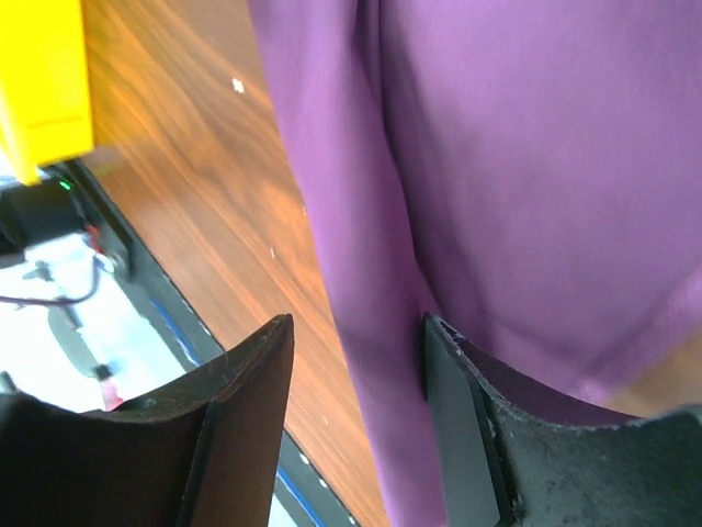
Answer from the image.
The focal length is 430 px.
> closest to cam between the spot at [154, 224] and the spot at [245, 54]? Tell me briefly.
The nearer one is the spot at [245, 54].
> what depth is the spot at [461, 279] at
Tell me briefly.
About 161 millimeters.
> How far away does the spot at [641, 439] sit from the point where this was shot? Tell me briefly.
The spot at [641, 439] sits about 39 millimeters away.
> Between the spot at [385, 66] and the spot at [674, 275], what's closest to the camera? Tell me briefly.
It's the spot at [674, 275].
